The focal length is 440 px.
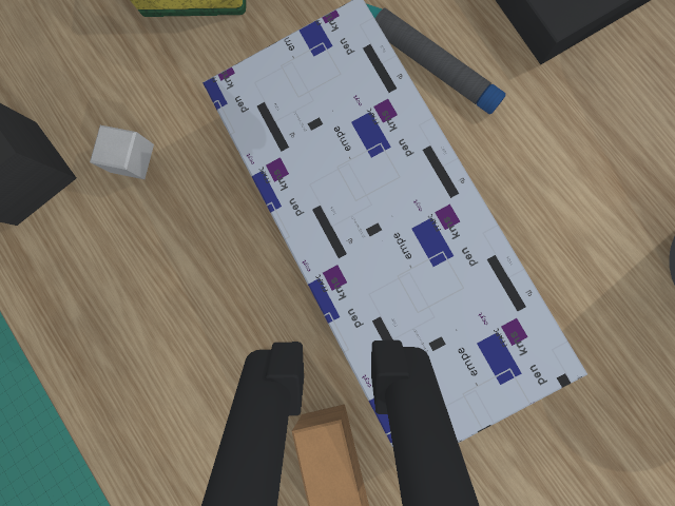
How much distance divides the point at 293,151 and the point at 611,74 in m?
0.193

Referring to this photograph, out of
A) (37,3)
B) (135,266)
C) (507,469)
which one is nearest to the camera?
(507,469)

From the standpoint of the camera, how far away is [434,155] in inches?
7.88

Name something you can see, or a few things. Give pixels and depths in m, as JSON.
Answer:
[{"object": "cube", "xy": [121, 152], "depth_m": 0.247}, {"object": "marker", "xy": [438, 60], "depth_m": 0.249}, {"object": "box", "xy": [389, 219], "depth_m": 0.199}, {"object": "block", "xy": [329, 459], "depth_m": 0.209}]

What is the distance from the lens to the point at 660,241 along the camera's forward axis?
24.1 centimetres

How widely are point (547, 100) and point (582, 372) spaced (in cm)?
15.7

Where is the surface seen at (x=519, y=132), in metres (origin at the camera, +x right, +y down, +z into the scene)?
(0.105, -0.070, 0.254)

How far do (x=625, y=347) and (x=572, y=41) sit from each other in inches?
6.78

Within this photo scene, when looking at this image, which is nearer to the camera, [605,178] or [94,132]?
[605,178]

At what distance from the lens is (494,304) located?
19.1 centimetres

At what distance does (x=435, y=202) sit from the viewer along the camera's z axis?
19.8cm

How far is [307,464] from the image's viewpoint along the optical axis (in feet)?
0.687

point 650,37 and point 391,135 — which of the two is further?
point 650,37

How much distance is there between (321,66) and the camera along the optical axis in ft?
0.686

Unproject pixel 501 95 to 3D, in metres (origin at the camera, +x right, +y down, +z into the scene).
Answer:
(0.091, -0.087, 0.243)

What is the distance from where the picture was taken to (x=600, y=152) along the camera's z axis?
0.818 feet

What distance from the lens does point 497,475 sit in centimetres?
23.5

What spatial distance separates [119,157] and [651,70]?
1.008ft
